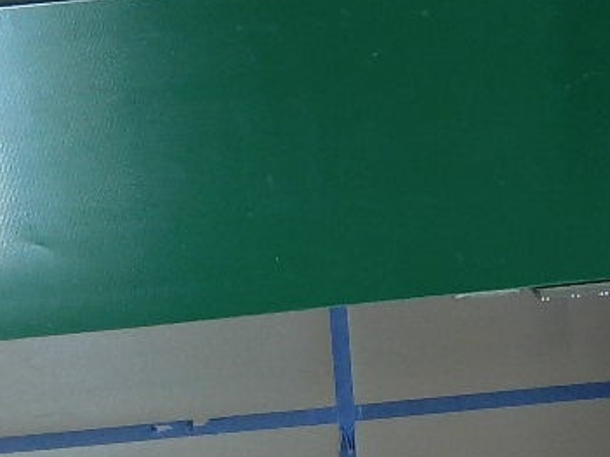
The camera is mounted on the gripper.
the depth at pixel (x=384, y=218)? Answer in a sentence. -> Along the camera's viewing axis, pixel (x=384, y=218) is 37.4 centimetres out.
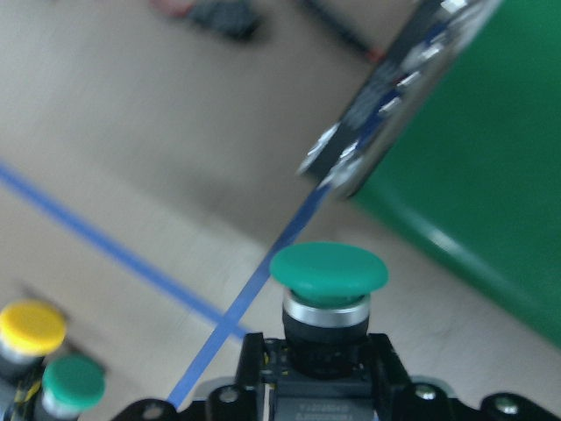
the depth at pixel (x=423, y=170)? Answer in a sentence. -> Along the camera's viewing axis, pixel (x=423, y=170) is 18.6 centimetres out.
